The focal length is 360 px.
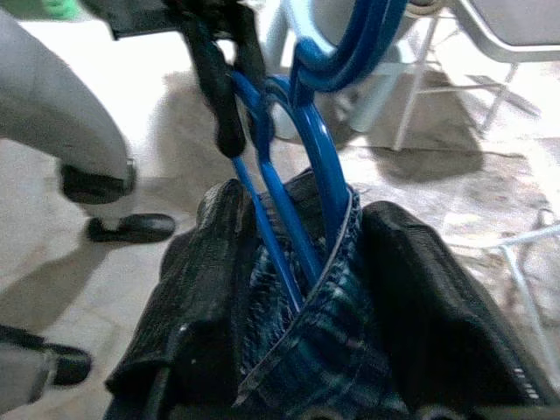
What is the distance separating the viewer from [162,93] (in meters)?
0.97

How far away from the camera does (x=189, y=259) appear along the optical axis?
63 millimetres

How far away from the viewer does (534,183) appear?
120.2cm

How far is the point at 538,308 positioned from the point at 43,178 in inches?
53.24

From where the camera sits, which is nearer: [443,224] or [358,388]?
[358,388]

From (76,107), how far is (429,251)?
0.38m

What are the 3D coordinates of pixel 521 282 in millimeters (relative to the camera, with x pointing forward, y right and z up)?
(855, 587, -187)

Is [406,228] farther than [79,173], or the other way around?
[79,173]

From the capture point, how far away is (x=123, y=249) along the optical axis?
0.79 meters

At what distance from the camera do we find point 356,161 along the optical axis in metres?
1.03

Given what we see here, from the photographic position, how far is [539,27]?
2.851 feet

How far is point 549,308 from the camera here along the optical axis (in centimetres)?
101.7

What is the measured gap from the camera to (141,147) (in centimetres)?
89.8

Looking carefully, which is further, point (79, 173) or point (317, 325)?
point (79, 173)

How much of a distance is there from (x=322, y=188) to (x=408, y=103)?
1.02 metres

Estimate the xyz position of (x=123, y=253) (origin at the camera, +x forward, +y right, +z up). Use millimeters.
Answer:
(791, -348, -107)

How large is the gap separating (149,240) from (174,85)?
45.5cm
